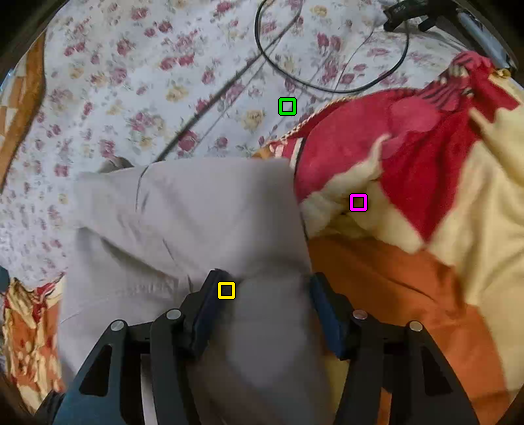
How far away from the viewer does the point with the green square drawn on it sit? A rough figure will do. It's about 0.21 m away.
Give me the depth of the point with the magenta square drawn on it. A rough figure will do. It's about 0.14 m away.
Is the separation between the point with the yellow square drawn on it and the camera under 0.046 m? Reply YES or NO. NO
